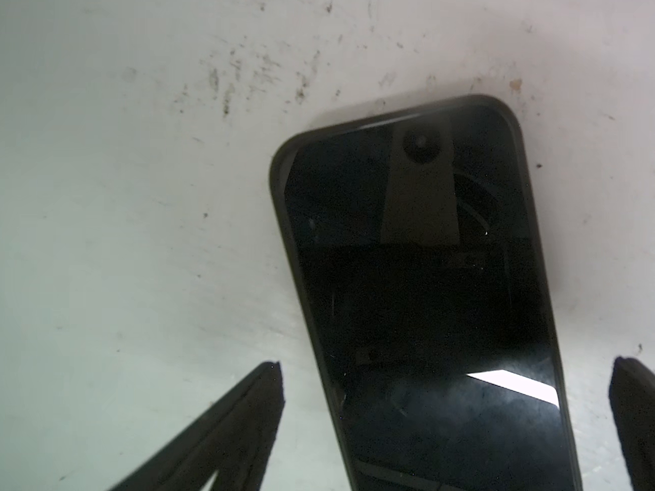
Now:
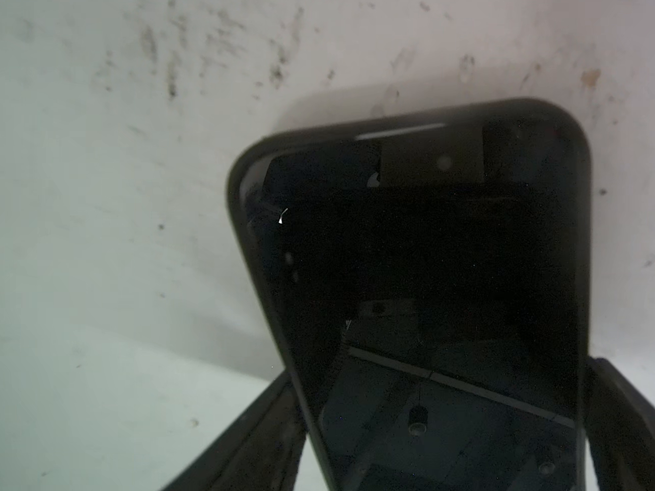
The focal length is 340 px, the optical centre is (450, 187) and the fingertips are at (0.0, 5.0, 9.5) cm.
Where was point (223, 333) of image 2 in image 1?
[243, 312]
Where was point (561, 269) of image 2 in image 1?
[519, 228]
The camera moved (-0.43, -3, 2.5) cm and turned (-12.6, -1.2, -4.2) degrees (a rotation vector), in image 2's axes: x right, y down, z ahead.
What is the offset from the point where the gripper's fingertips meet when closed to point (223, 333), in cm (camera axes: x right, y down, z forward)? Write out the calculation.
In image 1: (243, 312)
Lens distortion: small
Without the rotation = (243, 312) rotated by (12.6, 1.2, 4.2) degrees = (257, 217)
Disparity in y = 217 − 333 = -116 px
Pixels from centre = 217 − 187 = 30 px
Depth = (focal length × move down − pixels from centre × move ahead) / disparity = (340 × (-3) − 30 × 2.5) / (-116) = (-1020 − 75) / (-116) = -1095 / (-116) = 9.4 cm
Right of the camera ≈ -6.2 cm
Down from the camera ≈ 3.8 cm
From the fingertips = (right, down, depth) − fingertips = (-6.2, 3.8, 9.4) − (0.0, 5.0, 9.5) = (-6.2, -1.2, -0.1) cm
If I closed now, would that point be between the fingertips? no
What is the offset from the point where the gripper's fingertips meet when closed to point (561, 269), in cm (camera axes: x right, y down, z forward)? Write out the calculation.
In image 1: (519, 228)
Lens distortion: small
Without the rotation = (519, 228) rotated by (12.6, 1.2, 4.2) degrees = (526, 158)
Disparity in y = 158 − 269 = -111 px
Pixels from centre = 158 − 187 = -29 px
Depth = (focal length × move down − pixels from centre × move ahead) / disparity = (340 × (-3) − (-29) × 2.5) / (-111) = (-1020 − (-72.5)) / (-111) = -947.5 / (-111) = 8.5 cm
Right of the camera = (x − centre x) × depth / focal length = (561 − 450) × 8.5 / 340 = 2.8 cm
Down from the camera = (y − centre y) × depth / focal length = (269 − 187) × 8.5 / 340 = 2.0 cm
From the fingertips = (right, down, depth) − fingertips = (2.8, 2.0, 8.5) − (0.0, 5.0, 9.5) = (2.8, -3.0, -1.0) cm
If I closed now, would that point be between the fingertips? no
